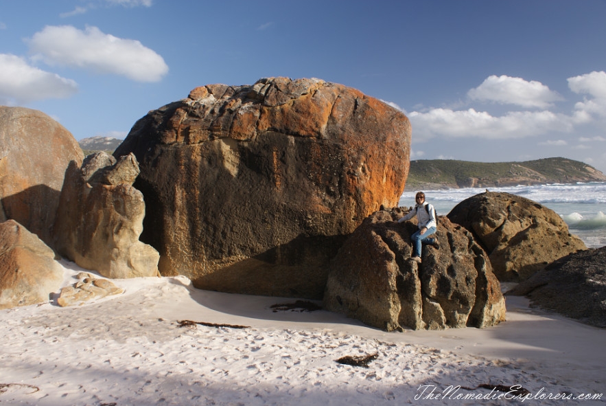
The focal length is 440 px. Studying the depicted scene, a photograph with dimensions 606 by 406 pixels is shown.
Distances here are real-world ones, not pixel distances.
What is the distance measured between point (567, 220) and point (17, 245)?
780 inches

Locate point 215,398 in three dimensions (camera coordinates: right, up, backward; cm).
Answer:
(-57, -127, -287)

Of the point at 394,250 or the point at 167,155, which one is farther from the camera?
the point at 167,155

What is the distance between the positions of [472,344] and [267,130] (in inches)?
145

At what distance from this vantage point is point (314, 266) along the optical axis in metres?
5.85

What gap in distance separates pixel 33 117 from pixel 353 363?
21.5 feet

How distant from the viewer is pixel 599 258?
6.22 metres

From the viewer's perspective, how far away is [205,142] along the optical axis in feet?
20.3

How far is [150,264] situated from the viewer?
5.94 metres

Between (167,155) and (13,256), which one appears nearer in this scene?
(13,256)

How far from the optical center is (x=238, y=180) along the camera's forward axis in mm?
6047

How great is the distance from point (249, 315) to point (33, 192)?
13.8 ft

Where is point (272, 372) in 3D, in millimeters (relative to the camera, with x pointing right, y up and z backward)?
(-227, -1272, -3292)

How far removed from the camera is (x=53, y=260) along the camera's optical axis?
5633 mm

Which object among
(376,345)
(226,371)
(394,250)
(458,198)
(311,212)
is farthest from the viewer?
(458,198)

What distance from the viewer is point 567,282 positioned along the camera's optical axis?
19.4 feet

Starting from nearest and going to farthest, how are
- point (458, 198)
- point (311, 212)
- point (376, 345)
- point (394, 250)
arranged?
point (376, 345) → point (394, 250) → point (311, 212) → point (458, 198)

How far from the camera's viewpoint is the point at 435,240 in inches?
194

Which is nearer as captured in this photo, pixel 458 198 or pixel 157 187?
pixel 157 187

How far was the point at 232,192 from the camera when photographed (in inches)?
236

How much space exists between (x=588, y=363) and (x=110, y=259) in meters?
5.41

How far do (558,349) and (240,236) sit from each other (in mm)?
3795

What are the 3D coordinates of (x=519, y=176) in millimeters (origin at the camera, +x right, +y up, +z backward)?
(31055, 3741, -62716)
